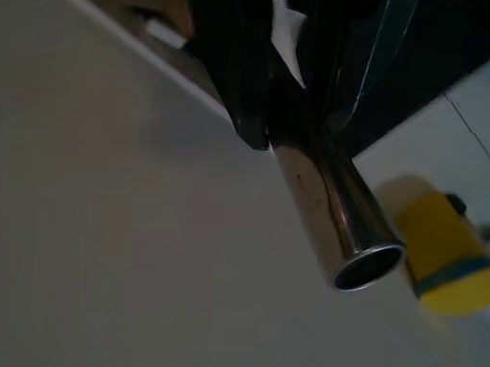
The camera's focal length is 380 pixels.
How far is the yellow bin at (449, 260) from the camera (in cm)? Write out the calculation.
Real size: about 19.4 cm
Edges: (414, 290), (477, 237)
Size in the image = sqrt((477 - 414)^2 + (290 - 237)^2) = 82 px
Distance from the camera = focal length * real size / size in the image = 380 * 19.4 / 82 = 89.9 cm
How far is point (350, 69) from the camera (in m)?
0.076
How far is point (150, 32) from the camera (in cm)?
64.0
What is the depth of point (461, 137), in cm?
89.9
